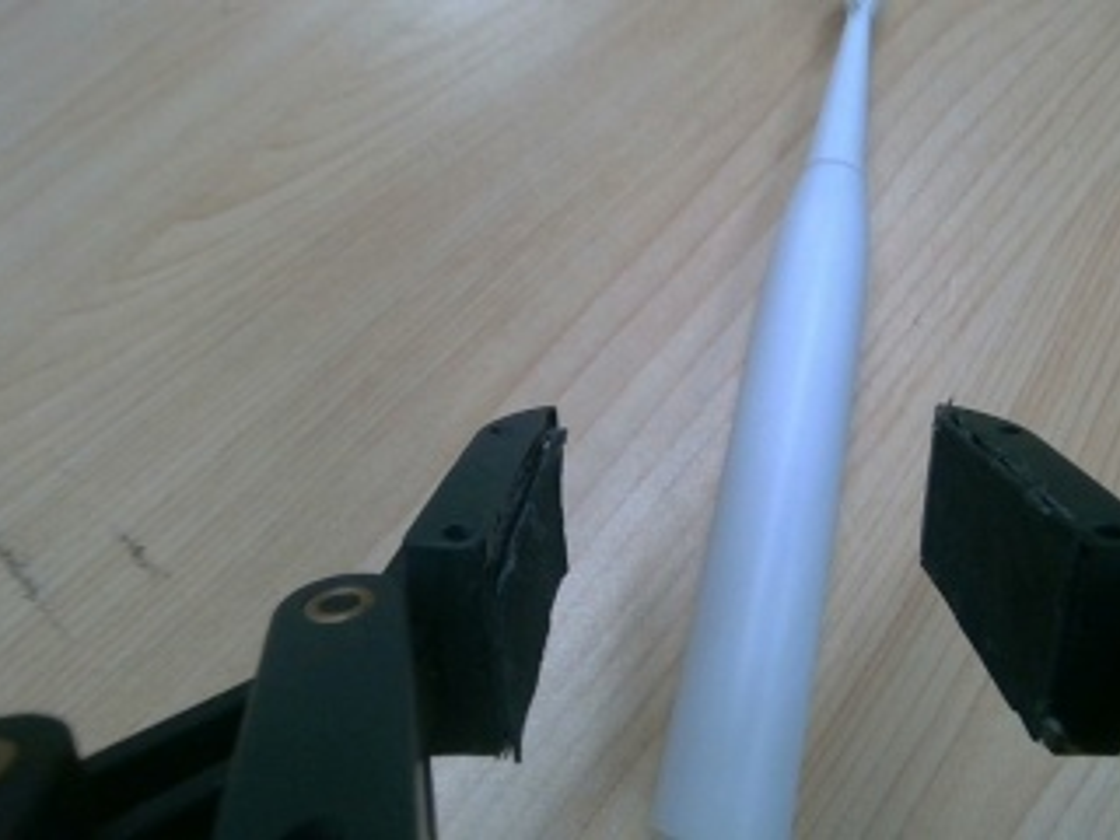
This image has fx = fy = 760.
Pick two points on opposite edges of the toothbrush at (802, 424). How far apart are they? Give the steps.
Physical size ≈ 2.4 cm
Edges: (737, 414), (847, 431)
Apparent size = √((847 − 737)² + (431 − 414)²) = 111 px
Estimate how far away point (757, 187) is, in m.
0.202
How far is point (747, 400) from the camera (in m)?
0.165
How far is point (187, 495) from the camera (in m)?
0.175
